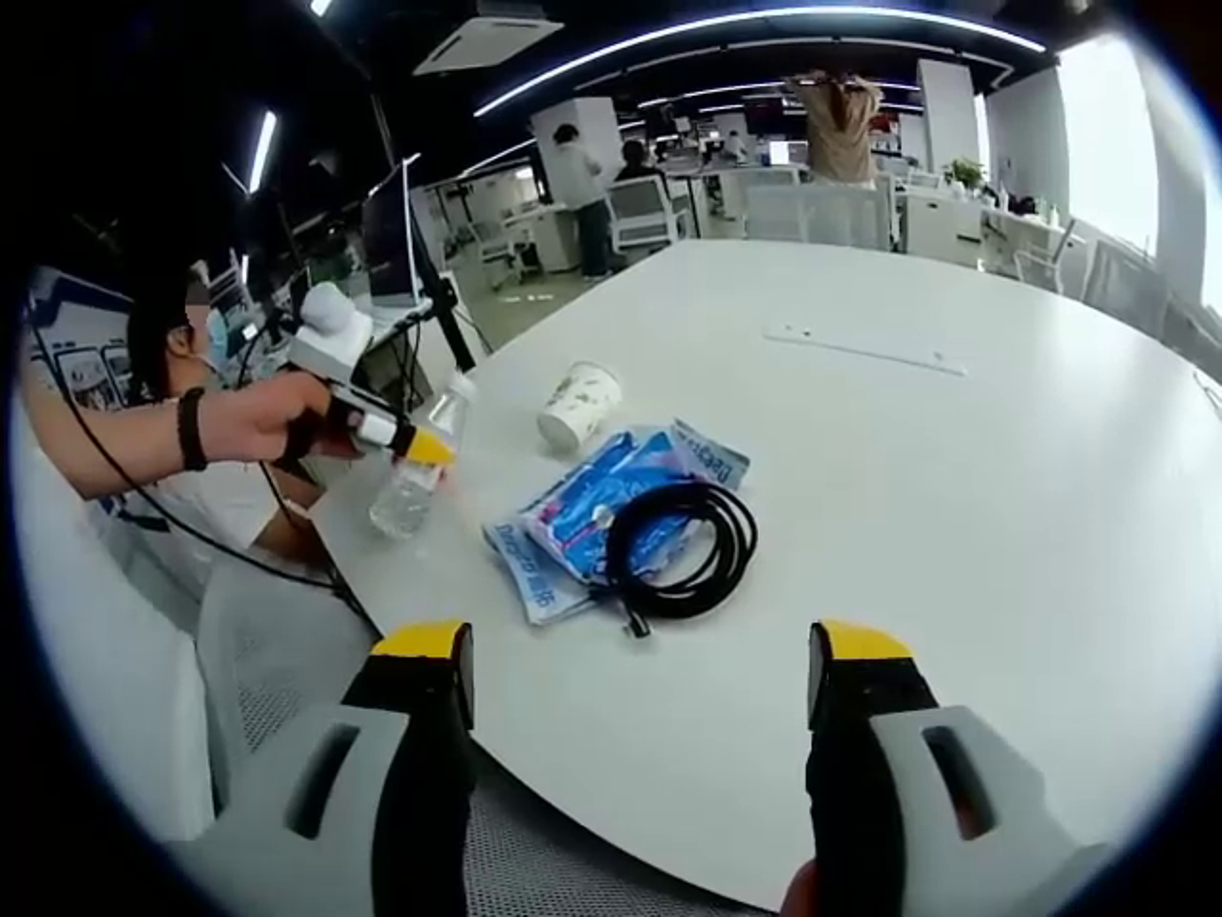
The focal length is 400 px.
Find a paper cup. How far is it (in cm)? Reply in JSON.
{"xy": [587, 396], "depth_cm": 41.1}
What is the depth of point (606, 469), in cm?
33.6
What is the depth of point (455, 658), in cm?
8.2
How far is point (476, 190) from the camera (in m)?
4.48
